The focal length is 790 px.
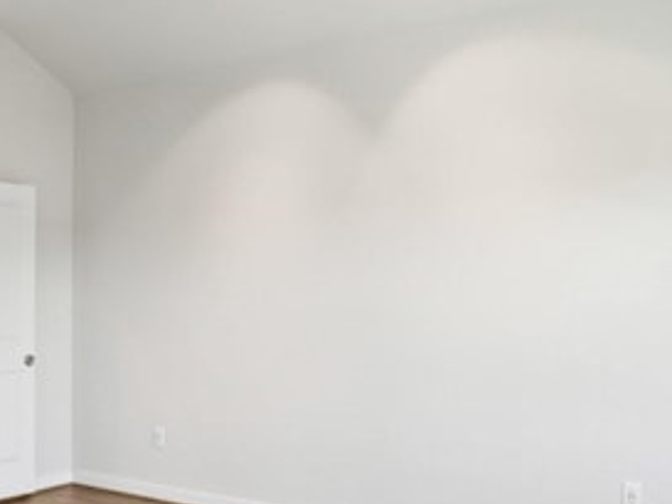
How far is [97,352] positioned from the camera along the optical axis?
5733mm

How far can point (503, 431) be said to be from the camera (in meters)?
4.11

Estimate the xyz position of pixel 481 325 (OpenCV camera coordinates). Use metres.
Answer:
(0.77, 0.40, 4.20)

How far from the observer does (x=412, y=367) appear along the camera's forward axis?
440 cm

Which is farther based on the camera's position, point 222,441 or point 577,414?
point 222,441

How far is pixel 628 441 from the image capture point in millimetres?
3787

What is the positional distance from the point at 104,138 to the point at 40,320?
139 centimetres

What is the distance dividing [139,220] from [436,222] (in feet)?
7.50

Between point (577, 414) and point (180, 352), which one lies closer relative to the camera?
point (577, 414)

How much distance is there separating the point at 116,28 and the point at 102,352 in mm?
2254

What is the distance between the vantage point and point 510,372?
13.5 feet

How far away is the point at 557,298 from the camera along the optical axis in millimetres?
4000

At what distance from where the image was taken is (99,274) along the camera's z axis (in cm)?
576

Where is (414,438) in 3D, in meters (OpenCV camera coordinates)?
(0.44, 1.05, 4.37)

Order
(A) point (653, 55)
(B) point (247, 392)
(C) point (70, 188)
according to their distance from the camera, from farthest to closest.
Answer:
(C) point (70, 188), (B) point (247, 392), (A) point (653, 55)

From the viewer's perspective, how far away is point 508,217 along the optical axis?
163 inches

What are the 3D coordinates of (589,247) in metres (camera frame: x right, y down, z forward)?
(1.24, -0.02, 3.93)

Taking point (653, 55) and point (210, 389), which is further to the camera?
point (210, 389)

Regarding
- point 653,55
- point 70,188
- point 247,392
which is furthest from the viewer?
point 70,188

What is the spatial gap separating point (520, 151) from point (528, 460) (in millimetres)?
1595

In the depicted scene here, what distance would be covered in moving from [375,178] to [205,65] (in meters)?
1.53

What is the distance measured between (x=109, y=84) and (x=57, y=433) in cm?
256

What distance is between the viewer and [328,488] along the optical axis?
4649mm
